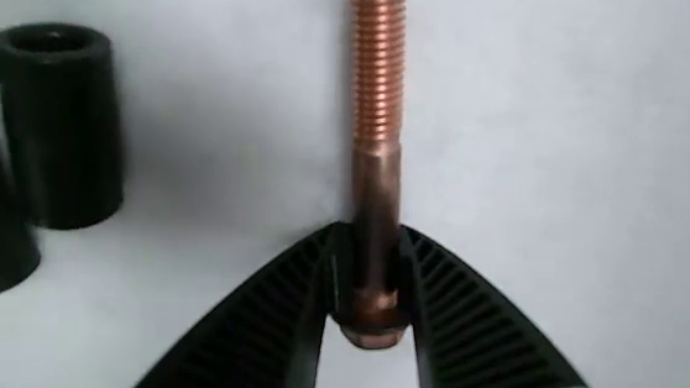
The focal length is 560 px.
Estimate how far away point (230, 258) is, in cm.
12.7
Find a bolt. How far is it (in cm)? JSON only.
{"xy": [374, 89], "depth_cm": 10.3}
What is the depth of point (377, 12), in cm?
9.7
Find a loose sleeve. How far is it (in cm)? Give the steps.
Position in the image: (62, 120)
Opposite edges: (50, 22), (75, 228)
Size in the image = √((75 − 50)² + (228 − 22)²) = 208 px
Actual size ≈ 3.8 cm
Depth = focal length × actual size / size in the image = 560 × 3.8 / 208 = 10.2 cm
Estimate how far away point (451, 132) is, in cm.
11.4
